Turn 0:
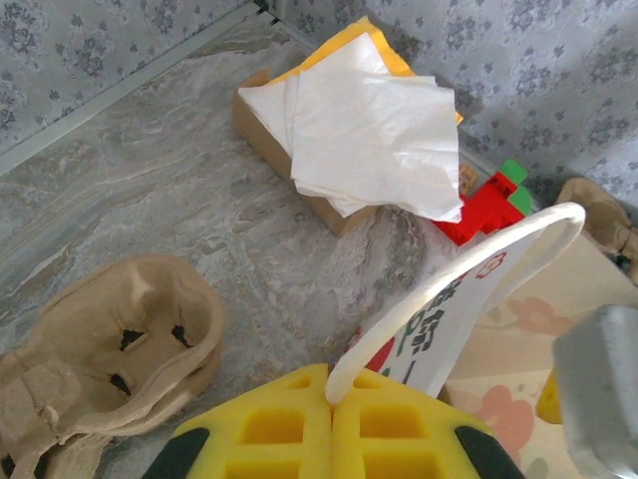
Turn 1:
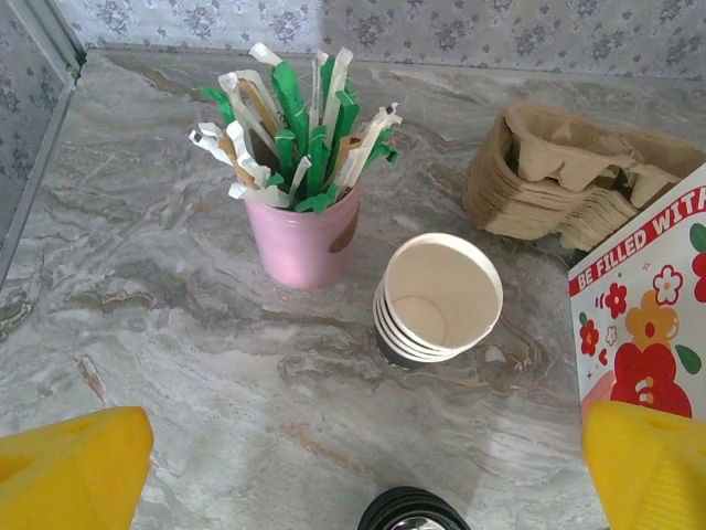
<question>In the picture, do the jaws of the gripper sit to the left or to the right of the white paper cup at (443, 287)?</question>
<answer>left</answer>
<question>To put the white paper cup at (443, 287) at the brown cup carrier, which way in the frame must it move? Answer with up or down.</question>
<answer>up</answer>
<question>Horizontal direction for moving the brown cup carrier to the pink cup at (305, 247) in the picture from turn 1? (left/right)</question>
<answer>left</answer>
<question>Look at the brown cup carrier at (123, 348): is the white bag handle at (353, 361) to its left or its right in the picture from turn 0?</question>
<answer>right</answer>
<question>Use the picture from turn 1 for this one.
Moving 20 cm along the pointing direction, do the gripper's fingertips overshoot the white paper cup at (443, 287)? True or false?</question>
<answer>false</answer>
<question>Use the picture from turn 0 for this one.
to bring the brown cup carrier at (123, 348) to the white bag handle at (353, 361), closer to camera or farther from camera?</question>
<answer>closer</answer>
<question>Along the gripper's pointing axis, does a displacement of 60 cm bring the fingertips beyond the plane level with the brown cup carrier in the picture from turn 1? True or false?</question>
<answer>true</answer>
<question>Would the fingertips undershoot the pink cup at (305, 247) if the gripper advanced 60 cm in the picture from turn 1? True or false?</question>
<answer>false</answer>
